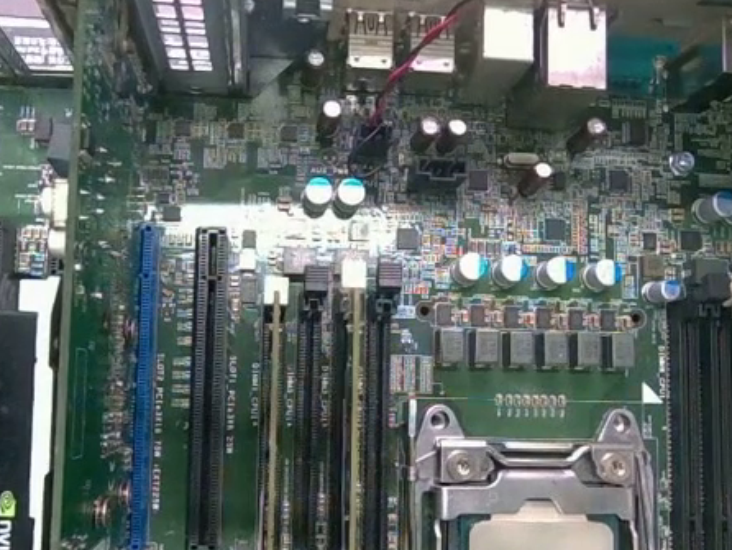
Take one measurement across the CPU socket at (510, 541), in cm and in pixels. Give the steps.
Real span: about 7.5 cm
Edges: (406, 539), (659, 546)
Span in pixels = sqrt((659 - 406)^2 + (546 - 539)^2) = 253 px
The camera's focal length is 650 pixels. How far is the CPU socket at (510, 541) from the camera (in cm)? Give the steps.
Distance from the camera = focal length * real span / span in pixels = 650 * 7.5 / 253 = 19.3 cm
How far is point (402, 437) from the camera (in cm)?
19.0
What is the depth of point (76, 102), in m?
0.12
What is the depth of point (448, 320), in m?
0.19
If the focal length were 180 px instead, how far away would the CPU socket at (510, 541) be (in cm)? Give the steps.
Distance from the camera = focal length * real span / span in pixels = 180 * 7.5 / 253 = 5.3 cm
